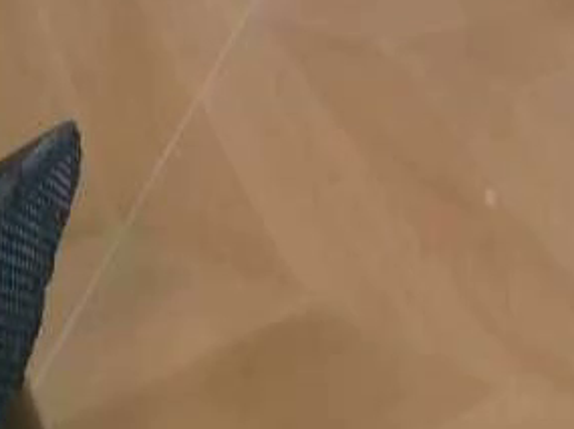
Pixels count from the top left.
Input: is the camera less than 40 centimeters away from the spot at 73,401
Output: no
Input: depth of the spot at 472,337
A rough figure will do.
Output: ~66 centimeters
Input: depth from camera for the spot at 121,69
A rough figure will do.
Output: ~86 centimeters
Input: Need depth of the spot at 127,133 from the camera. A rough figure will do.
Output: ~79 centimeters
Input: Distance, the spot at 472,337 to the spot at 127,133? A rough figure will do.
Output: ~43 centimeters
